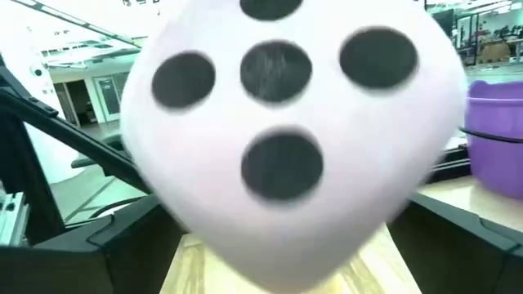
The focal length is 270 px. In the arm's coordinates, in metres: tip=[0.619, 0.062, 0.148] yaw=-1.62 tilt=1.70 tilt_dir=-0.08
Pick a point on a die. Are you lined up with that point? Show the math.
Die: at (292, 102)
Going straight down, the gripper lands: below the image
Error right in the image ≈ 0.004 m
Error up in the image ≈ -0.040 m, ignoring height (the point only appears above the landing spot because of the viewpoint)
Image right, in the arm's axes = (cos(yaw), sin(yaw)) = (cos(-1.62), sin(-1.62)) = (-0.049, -0.999)
Image up, in the arm's axes = (-sin(yaw), cos(yaw)) = (0.999, -0.049)
Move = error right · image right + error up · image up = 0.004 · (-0.049, -0.999) + (-0.040) · (0.999, -0.049) = (-0.040, -0.002) m
Goal = tip + move = (0.619, 0.062) + (-0.040, -0.002) = (0.579, 0.060) m
Length of the move = √((-0.040)² + (-0.002)²) = 0.040 m
Lined up (within 0.02 m)? 0.040 ≥ 0.02, so no
